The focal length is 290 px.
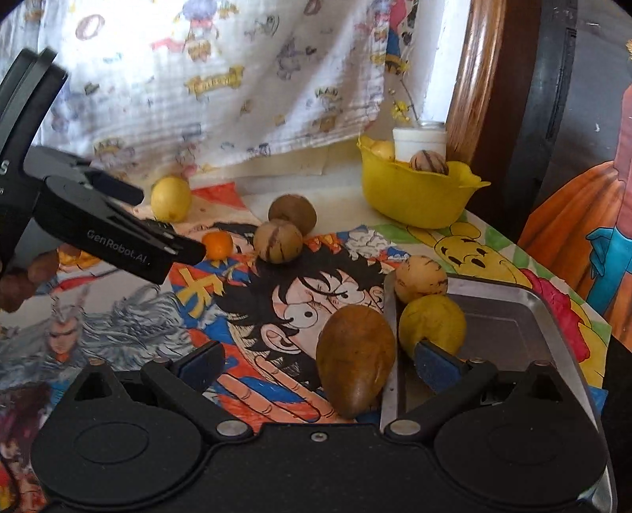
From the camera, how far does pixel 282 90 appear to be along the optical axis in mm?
353

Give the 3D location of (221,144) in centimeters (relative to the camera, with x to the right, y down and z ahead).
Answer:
(-12.8, -16.9, 34.8)

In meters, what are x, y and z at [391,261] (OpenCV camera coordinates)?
(0.086, -0.014, 0.344)

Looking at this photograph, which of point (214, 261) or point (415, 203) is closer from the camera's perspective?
point (214, 261)

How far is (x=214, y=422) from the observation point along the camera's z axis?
0.055 m

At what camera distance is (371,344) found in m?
0.175

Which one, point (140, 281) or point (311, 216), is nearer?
point (140, 281)

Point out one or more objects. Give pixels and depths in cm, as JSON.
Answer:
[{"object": "yellow bowl", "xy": [415, 197], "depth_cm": 37.7}, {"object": "brown mango", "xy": [356, 359], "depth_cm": 17.0}, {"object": "white jar", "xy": [420, 143], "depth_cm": 36.8}, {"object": "yellow-green fruit", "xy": [433, 322], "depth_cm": 19.5}, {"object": "metal tray", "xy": [510, 316], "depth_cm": 27.1}]

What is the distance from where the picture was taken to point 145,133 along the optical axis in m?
0.264

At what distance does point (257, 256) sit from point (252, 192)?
17.3cm

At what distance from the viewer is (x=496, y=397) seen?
0.227 feet

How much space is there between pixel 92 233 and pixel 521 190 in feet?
2.601

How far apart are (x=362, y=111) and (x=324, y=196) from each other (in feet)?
0.523

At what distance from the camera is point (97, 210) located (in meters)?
0.113

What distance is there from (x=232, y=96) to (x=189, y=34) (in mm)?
99

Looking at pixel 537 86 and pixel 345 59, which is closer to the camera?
pixel 345 59

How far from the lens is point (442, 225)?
41.6cm

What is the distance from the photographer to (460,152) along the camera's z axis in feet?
1.603
